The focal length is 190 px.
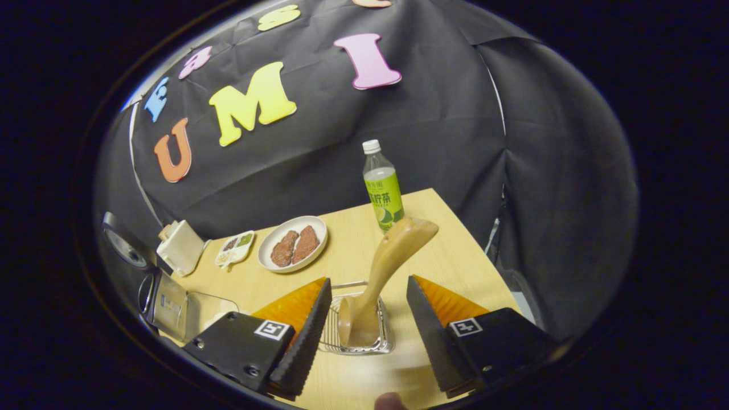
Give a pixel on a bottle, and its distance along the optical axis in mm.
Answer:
(383, 191), 326 mm

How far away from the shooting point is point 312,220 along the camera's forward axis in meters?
0.487

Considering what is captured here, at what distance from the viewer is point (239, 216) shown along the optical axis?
0.675m

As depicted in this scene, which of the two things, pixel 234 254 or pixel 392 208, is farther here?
pixel 234 254

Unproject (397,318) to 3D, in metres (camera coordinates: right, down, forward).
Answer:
(0.047, 0.177, 0.212)

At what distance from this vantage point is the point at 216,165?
1.808 feet

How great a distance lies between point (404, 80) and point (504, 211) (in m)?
0.777

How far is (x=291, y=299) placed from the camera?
0.336 feet

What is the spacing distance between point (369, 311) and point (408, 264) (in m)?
0.173

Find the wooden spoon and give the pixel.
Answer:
(380, 274)

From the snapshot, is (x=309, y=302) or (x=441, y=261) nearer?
(x=309, y=302)

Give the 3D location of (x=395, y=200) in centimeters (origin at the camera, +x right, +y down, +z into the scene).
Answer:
(5.8, -1.7, 34.2)

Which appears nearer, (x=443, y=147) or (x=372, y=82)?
(x=372, y=82)

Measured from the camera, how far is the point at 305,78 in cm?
45.6

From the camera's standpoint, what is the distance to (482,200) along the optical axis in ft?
2.174

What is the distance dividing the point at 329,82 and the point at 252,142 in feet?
1.223

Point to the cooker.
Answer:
(162, 287)

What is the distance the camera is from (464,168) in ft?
1.979

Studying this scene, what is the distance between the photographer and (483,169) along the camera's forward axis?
588 millimetres

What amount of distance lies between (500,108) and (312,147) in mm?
752
